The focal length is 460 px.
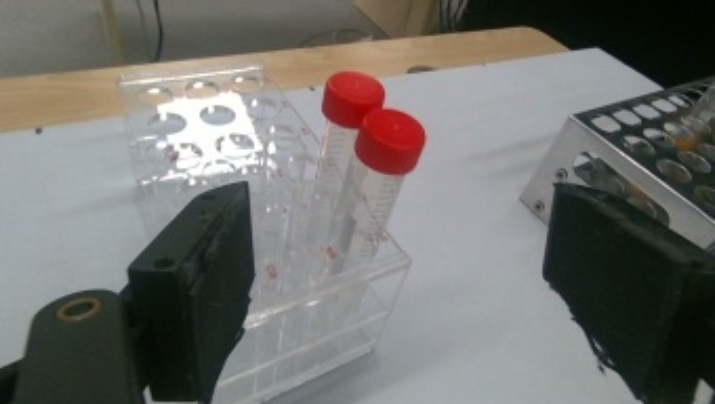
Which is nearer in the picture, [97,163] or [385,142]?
[385,142]

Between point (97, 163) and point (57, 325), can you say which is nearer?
point (57, 325)

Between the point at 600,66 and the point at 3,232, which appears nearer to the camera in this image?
the point at 3,232

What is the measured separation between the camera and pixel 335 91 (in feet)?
0.497

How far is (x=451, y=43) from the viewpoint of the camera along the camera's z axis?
1.800ft

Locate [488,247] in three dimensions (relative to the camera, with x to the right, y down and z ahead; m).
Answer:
(0.083, 0.029, 0.291)

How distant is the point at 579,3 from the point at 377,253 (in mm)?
1271

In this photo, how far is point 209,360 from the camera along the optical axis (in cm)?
7.6

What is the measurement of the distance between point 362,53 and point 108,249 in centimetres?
34.2

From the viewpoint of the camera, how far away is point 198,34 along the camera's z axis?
5.864 ft

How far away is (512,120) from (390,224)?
187 millimetres

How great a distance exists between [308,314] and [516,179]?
0.228 metres

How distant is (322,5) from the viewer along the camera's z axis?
221.4cm

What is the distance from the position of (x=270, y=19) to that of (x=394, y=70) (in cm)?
170.9

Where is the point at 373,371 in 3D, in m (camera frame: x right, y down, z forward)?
(0.007, 0.081, 0.218)

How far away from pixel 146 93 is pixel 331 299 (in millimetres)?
139

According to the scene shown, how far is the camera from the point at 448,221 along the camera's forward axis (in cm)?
30.1

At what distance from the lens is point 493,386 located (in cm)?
22.4

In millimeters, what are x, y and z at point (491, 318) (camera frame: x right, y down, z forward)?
(74, 65, 253)

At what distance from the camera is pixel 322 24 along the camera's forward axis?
2058mm

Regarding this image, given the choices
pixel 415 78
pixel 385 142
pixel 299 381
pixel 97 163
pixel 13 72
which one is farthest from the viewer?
pixel 13 72

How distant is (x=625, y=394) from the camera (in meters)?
0.234

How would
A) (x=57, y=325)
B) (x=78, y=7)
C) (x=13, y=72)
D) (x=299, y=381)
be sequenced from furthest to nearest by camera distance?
(x=78, y=7) → (x=13, y=72) → (x=299, y=381) → (x=57, y=325)
